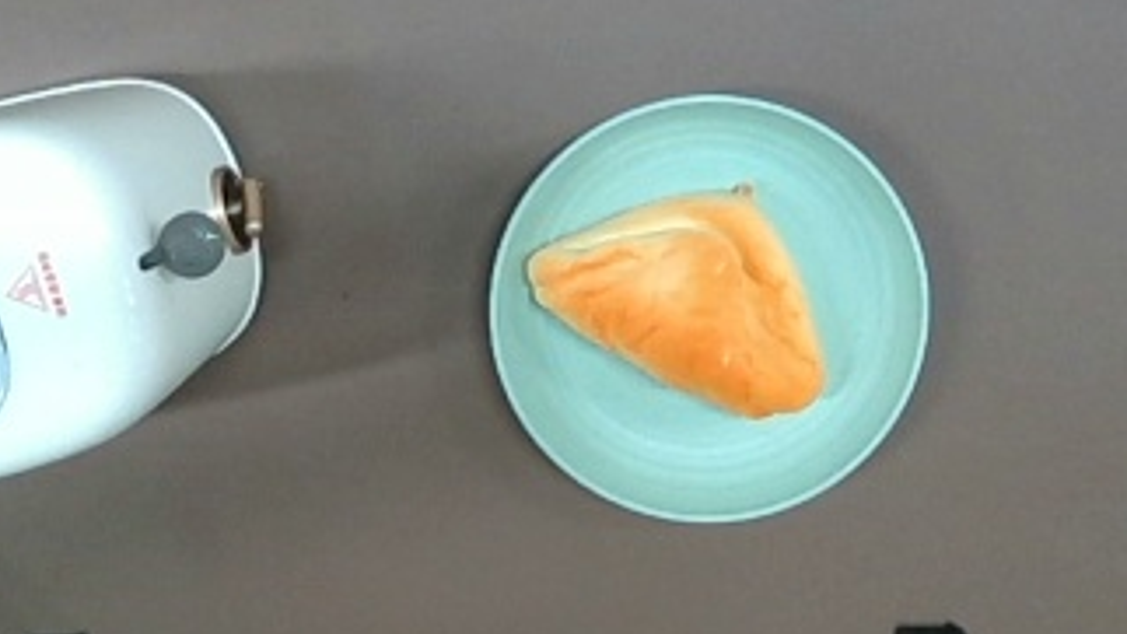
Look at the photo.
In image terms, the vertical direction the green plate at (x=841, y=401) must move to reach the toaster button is up.
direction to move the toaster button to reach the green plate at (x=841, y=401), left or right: right
